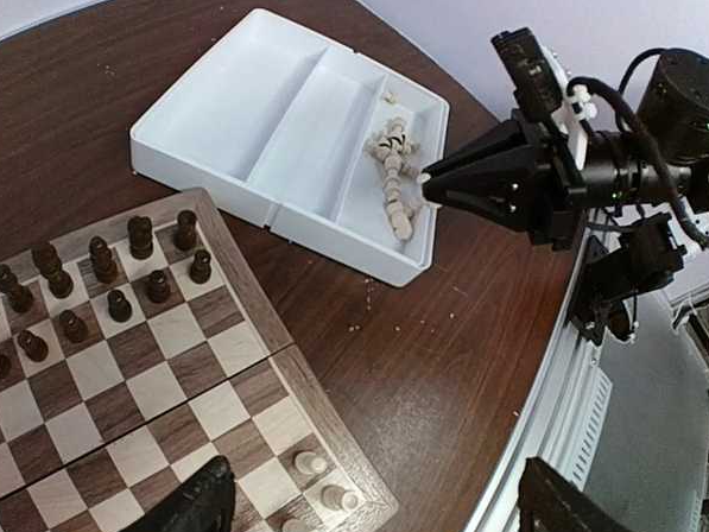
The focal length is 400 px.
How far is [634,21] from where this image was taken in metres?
0.422

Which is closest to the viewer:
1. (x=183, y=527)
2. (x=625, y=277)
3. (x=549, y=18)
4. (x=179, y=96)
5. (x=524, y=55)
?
(x=183, y=527)

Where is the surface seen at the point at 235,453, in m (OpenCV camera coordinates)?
(-0.075, 0.116, 0.223)

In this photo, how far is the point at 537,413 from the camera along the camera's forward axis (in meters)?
0.364

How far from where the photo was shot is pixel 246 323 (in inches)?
10.44

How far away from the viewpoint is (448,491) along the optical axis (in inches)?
11.45

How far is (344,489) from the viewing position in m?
0.235

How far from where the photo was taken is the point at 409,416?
1.018ft

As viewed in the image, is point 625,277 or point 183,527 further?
point 625,277

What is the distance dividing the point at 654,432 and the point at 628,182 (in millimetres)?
445

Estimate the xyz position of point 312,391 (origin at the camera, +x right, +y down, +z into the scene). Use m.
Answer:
(-0.029, 0.085, 0.263)

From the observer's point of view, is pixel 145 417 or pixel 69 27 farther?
pixel 69 27

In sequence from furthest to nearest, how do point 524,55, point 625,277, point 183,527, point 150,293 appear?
point 625,277 → point 150,293 → point 524,55 → point 183,527

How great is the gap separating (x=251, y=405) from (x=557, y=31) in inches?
26.07

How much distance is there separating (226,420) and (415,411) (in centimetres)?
15.7

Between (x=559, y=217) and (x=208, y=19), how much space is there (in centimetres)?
47.9

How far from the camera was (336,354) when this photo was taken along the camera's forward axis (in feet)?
1.017

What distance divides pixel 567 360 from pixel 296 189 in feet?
1.175

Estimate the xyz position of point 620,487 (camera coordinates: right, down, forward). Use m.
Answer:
(0.325, 0.273, 0.363)

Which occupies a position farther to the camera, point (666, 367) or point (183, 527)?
point (666, 367)

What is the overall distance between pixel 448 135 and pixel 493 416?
36.3cm

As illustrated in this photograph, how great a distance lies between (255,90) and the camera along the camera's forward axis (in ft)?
1.310

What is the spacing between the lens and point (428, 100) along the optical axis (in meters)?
0.478
